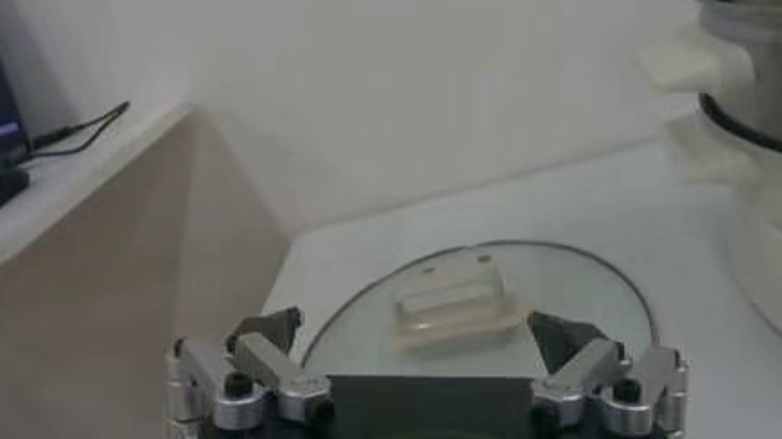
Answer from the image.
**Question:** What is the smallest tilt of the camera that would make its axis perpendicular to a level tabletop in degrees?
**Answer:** 62°

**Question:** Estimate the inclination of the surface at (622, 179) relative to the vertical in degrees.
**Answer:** 90°

